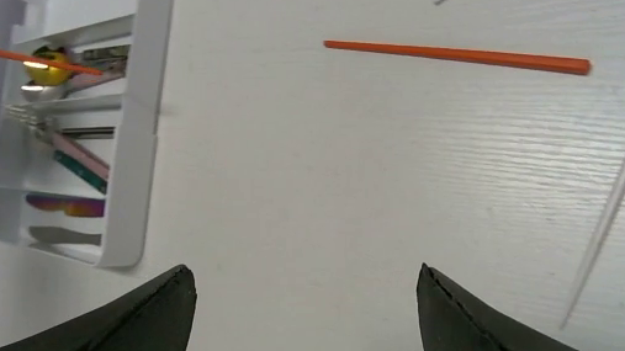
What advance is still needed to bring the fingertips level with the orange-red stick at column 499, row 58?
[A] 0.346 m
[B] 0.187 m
B

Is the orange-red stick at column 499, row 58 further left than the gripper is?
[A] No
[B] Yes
A

